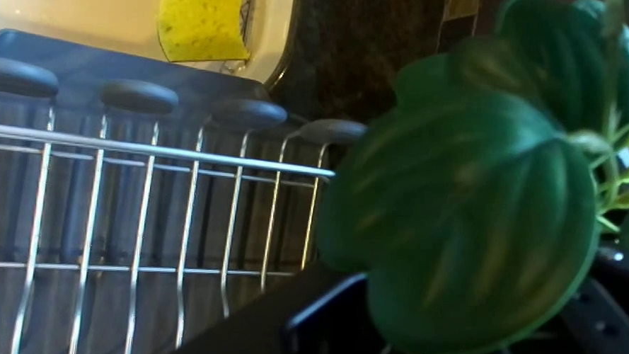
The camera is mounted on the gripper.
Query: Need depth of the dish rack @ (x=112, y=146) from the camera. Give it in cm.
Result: 32.2 cm
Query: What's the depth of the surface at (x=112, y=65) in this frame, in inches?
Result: 14.5 in
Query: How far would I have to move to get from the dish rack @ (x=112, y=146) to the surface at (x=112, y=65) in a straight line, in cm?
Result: 7.7 cm
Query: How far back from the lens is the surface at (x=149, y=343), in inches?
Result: 15.6 in
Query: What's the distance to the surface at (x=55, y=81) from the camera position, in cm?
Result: 26.9 cm
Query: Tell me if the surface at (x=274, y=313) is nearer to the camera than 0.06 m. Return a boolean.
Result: false
